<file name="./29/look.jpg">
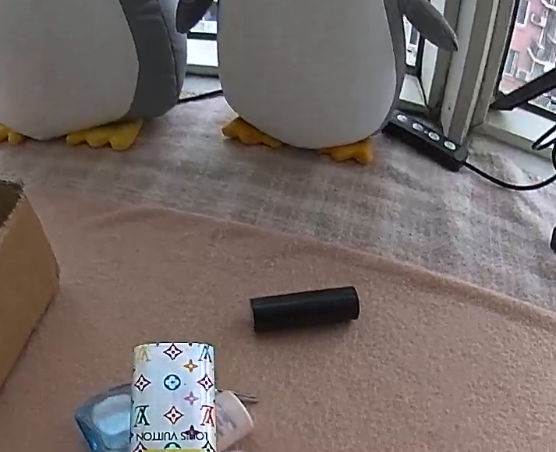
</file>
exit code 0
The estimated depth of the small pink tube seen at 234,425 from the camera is 17.4 cm.
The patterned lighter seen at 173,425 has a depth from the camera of 10.7 cm.
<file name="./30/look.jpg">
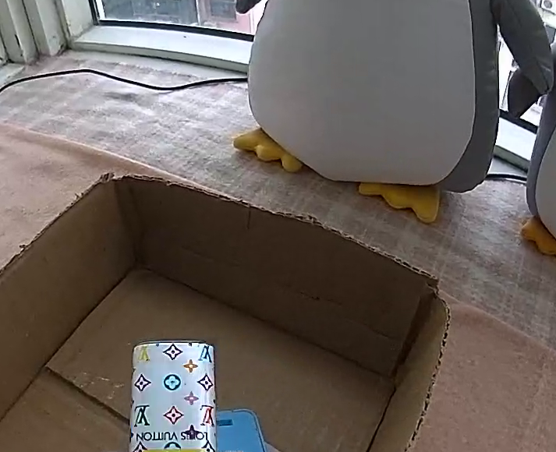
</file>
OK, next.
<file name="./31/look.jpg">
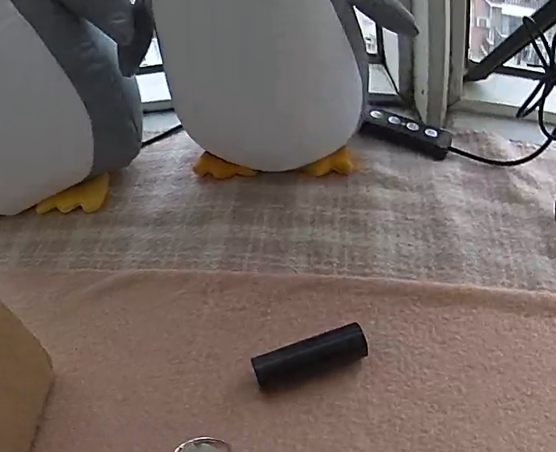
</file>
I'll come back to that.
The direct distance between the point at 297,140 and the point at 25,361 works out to 19.7 cm.
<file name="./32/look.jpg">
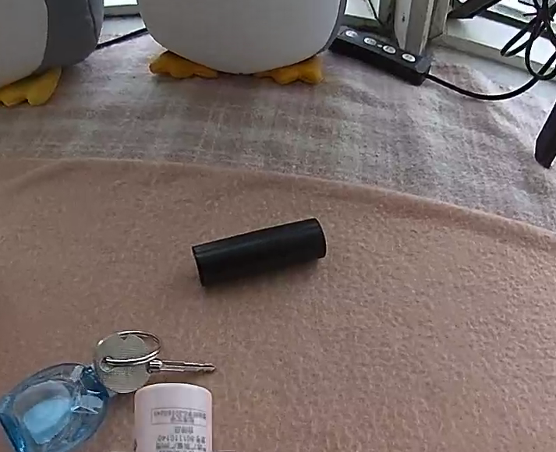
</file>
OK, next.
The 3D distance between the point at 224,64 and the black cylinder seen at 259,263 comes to 14.5 cm.
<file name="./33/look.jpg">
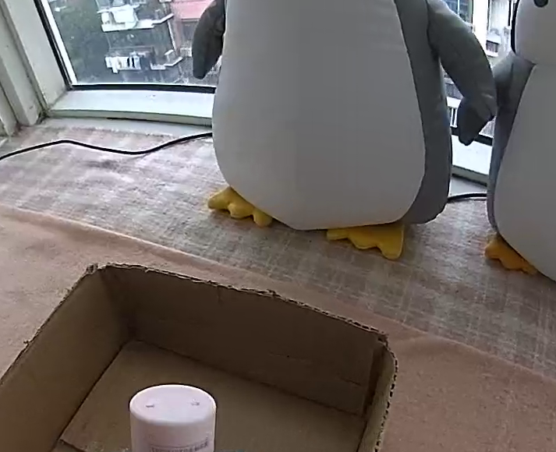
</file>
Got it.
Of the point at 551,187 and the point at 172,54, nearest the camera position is the point at 551,187.
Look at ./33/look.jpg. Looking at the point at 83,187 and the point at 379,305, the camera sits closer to the point at 379,305.
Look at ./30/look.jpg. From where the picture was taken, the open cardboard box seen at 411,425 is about 14.1 cm away.
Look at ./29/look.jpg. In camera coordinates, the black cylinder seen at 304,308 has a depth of 22.3 cm.
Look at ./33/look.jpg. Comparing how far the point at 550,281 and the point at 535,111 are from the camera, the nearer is the point at 535,111.
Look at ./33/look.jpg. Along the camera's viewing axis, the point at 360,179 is 31.5 cm out.
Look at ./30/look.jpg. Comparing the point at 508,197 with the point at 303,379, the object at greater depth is the point at 508,197.
